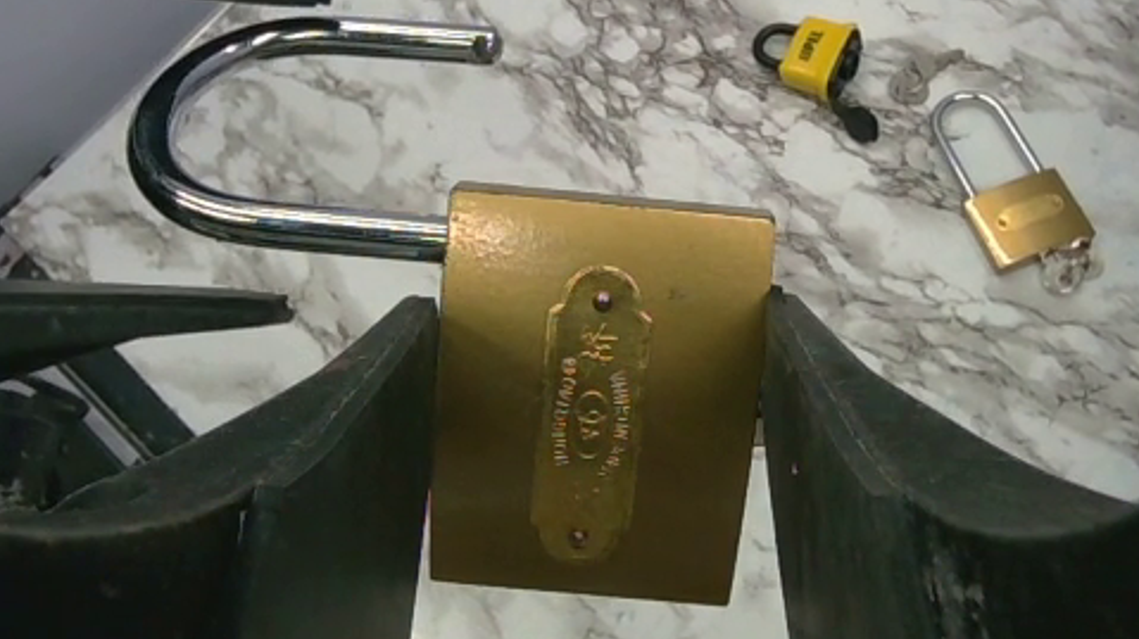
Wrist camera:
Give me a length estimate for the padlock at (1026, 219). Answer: about 13.8 cm
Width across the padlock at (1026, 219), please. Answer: about 5.4 cm
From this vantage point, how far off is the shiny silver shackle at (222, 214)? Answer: about 15.1 cm
